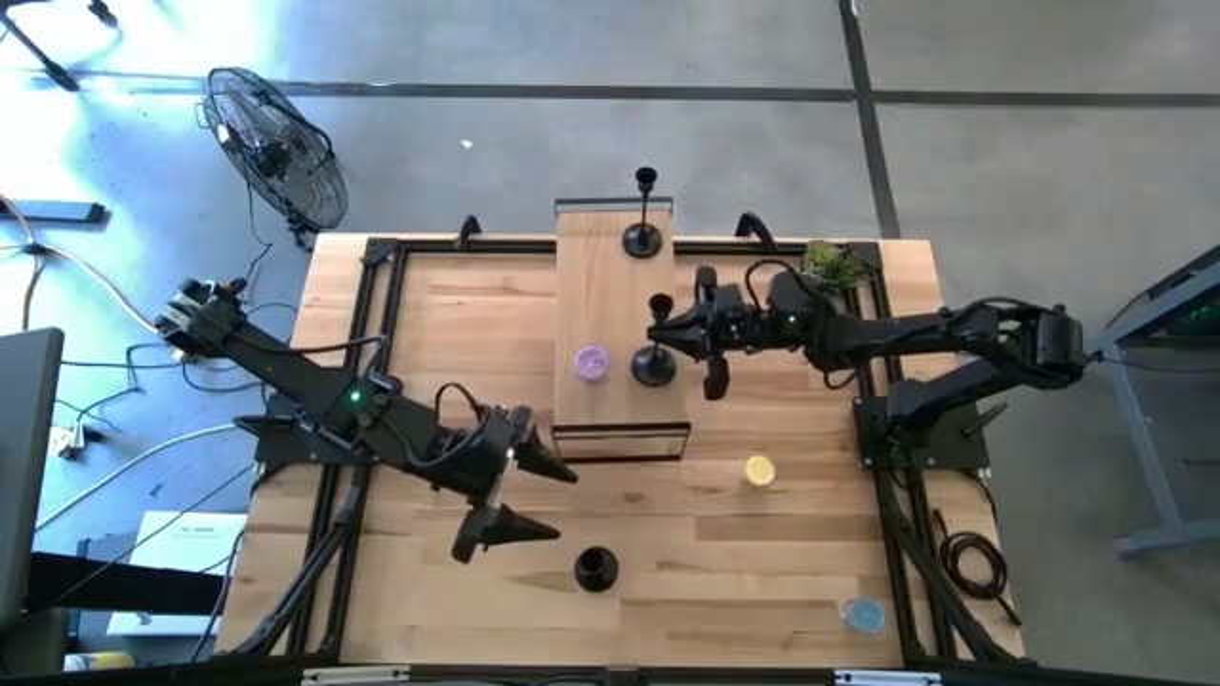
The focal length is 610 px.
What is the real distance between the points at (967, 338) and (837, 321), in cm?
16.1
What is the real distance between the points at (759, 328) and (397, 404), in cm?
47.8
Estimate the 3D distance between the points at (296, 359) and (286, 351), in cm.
1.4
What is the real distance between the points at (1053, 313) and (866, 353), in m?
0.21
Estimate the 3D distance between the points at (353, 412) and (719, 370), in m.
0.43
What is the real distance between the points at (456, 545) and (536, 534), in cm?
8.5
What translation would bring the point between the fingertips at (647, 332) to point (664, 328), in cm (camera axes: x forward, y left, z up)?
-0.4, -2.4, 0.5
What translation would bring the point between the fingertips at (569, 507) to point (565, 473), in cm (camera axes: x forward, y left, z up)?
2.1, 0.6, 3.3
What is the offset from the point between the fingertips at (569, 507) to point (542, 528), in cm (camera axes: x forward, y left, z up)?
-3.6, 2.5, -1.2
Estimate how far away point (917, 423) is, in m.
0.90
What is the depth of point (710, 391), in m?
0.80
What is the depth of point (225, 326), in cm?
64.6
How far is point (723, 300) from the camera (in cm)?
77.6
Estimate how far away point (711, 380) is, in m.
0.78
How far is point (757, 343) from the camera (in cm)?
82.6
